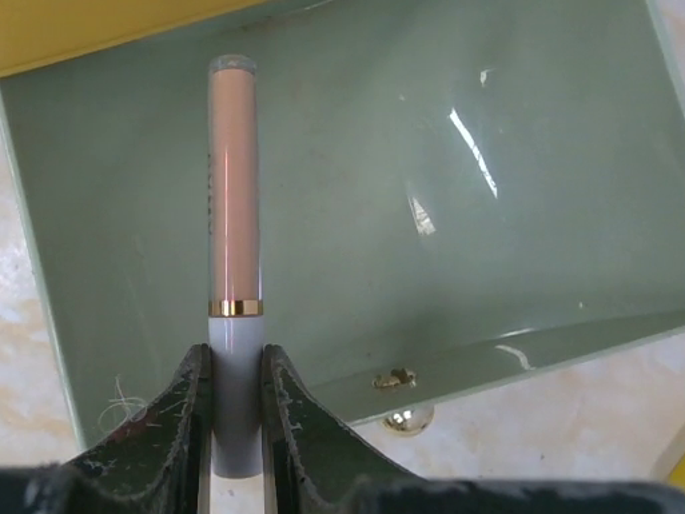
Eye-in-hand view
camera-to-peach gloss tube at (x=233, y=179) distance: 0.15 metres
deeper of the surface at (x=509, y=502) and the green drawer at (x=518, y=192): The green drawer at (x=518, y=192)
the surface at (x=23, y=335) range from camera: 0.25 metres
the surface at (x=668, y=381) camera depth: 0.28 metres
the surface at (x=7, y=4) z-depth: 0.14 metres
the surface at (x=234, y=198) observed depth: 0.15 metres
